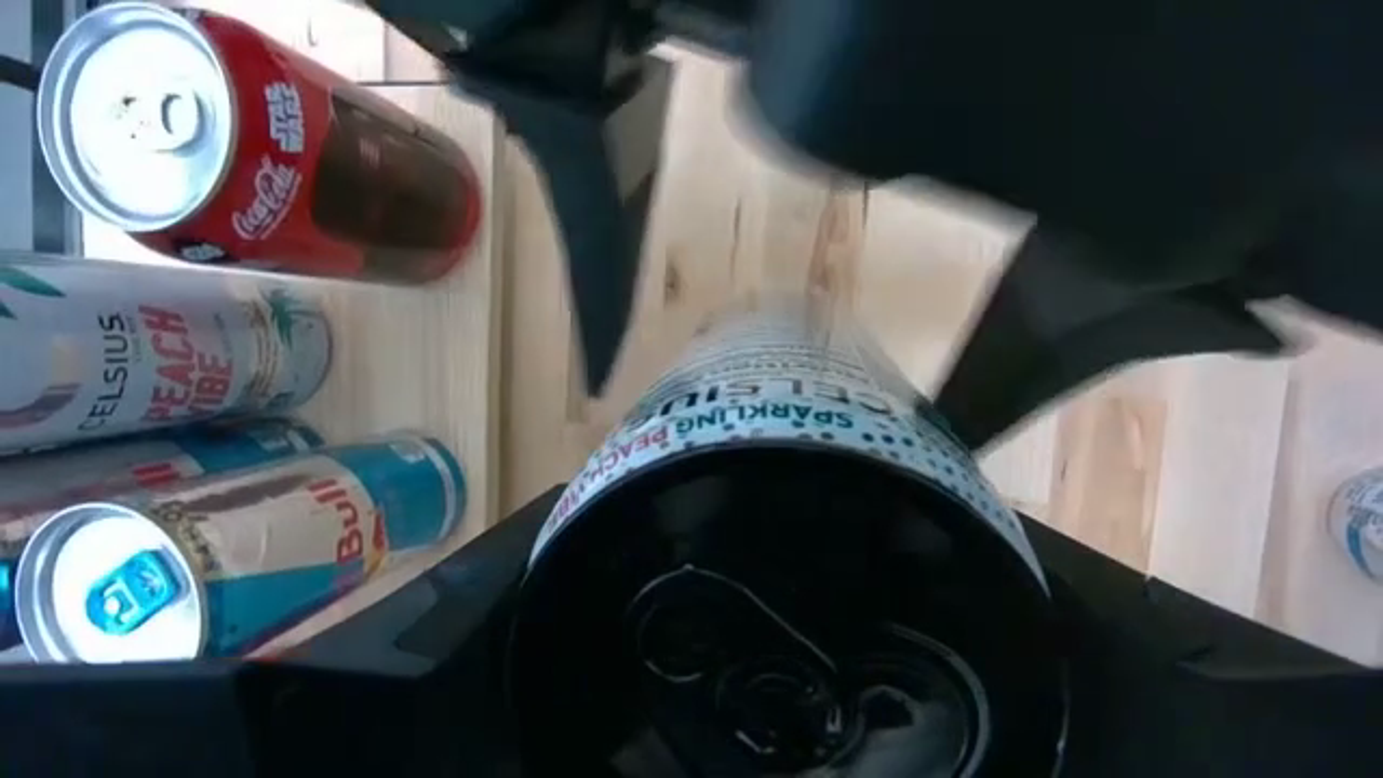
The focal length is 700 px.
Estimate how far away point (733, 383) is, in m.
0.08
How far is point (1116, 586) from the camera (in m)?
0.07
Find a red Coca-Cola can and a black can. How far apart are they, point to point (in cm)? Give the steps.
Red Coca-Cola can: pixel (243, 158), depth ≈ 16.9 cm
Black can: pixel (785, 616), depth ≈ 7.0 cm
Offset in the image plane ≈ 14.4 cm
Depth offset = 16.9 − 7.0 = 9.9 cm
Straight-line distance = √(offset in the image plane² + depth offset²) = √(14.4² + 9.9²) = 17.5 cm
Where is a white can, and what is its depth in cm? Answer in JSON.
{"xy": [145, 346], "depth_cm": 21.2}
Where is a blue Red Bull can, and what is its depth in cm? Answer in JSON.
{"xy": [169, 573], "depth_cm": 16.6}
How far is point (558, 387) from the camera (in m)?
0.33
